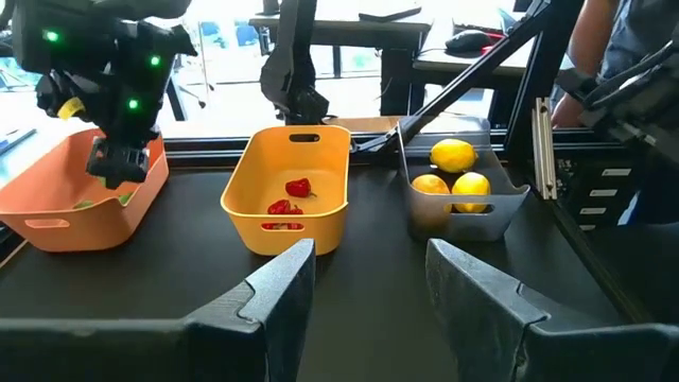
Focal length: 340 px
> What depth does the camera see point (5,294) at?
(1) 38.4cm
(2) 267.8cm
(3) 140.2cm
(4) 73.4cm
1
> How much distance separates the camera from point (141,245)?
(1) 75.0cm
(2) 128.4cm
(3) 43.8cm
3
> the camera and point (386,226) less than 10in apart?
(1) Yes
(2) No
2
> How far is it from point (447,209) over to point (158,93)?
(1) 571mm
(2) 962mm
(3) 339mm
3
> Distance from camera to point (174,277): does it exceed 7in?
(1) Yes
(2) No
1
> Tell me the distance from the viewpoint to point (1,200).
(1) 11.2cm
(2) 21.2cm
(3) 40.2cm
3
